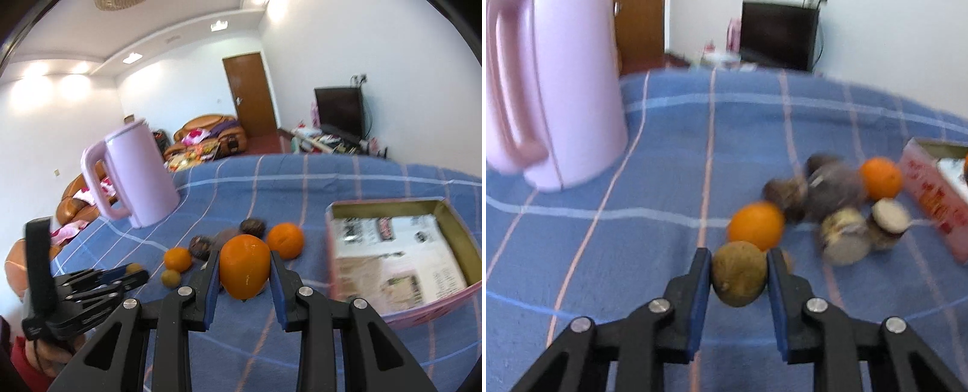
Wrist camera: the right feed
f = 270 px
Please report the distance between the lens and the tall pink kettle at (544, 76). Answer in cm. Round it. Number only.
16

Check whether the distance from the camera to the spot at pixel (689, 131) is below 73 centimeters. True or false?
True.

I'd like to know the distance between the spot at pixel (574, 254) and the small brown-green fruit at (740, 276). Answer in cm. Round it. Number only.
13

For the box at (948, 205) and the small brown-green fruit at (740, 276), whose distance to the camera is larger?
box

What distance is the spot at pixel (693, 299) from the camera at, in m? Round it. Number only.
0.09

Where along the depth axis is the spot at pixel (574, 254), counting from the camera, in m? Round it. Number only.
0.17

